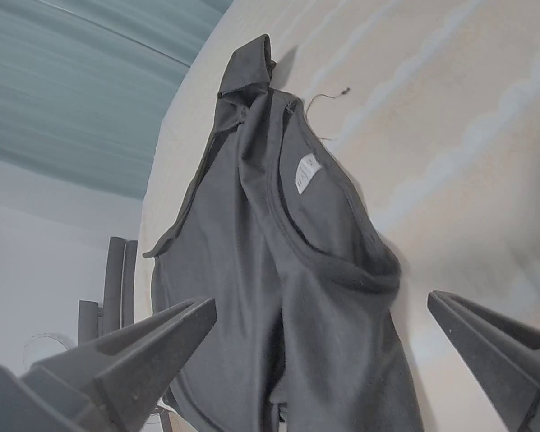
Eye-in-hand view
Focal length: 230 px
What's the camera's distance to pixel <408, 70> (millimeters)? 120 mm
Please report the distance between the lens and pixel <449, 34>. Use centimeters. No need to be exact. 9 cm
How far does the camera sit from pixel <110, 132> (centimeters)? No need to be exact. 169 cm
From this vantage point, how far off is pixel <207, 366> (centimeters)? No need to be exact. 27 cm
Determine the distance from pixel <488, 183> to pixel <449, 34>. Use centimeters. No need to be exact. 11 cm
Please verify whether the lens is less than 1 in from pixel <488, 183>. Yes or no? no
